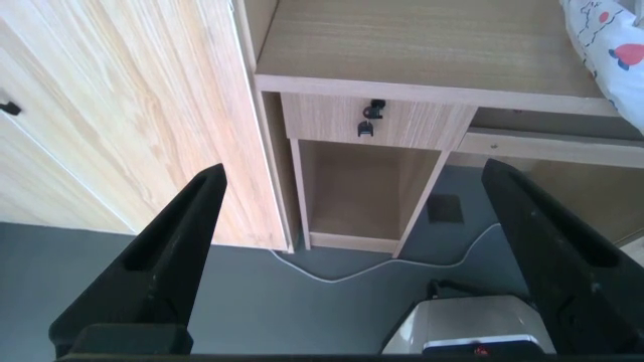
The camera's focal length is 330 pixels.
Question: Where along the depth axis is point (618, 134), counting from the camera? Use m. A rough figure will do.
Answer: approximately 0.53 m

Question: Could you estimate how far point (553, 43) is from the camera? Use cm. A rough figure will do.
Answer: approximately 49 cm

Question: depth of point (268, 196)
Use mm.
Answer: approximately 731 mm

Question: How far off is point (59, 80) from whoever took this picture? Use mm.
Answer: approximately 498 mm

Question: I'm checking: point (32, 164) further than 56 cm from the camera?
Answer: yes

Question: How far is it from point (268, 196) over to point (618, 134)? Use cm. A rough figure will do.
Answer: approximately 63 cm

